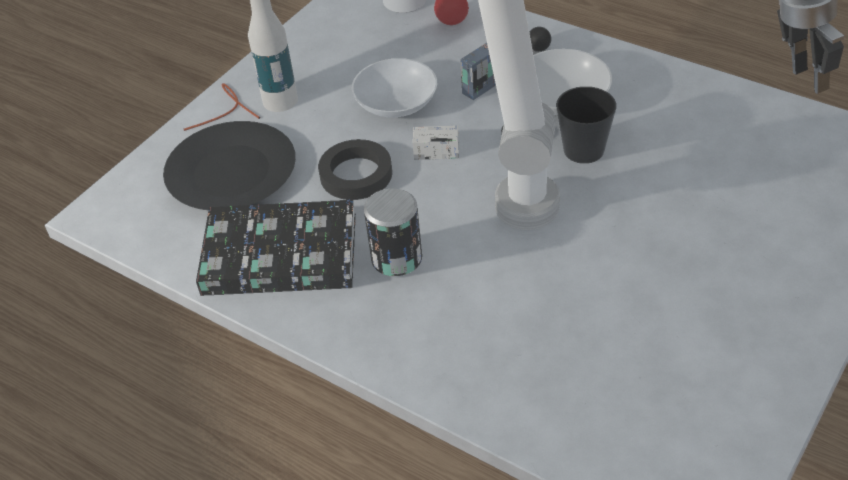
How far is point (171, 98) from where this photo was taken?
9.454 ft

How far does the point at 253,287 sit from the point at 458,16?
67.6 centimetres

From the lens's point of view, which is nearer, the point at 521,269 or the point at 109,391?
the point at 521,269

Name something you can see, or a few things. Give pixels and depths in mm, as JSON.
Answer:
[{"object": "bowl", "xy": [394, 87], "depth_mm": 1858}]

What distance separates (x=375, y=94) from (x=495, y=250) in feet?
1.345

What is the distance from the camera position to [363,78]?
1.843 m

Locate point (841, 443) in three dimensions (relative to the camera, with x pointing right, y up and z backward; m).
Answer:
(0.771, -0.376, -2.035)

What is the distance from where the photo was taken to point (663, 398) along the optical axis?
4.570 feet

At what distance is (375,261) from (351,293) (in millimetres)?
56

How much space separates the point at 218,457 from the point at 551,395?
91.7 centimetres

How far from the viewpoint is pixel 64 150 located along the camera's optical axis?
2.764 meters

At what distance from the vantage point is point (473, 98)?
1823 millimetres

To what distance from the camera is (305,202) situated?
1.640 metres

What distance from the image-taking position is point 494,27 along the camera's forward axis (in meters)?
1.384

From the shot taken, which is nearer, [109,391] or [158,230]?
[158,230]

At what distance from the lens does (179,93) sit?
113.94 inches

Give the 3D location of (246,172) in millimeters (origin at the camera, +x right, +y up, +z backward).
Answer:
(-280, 106, -1735)
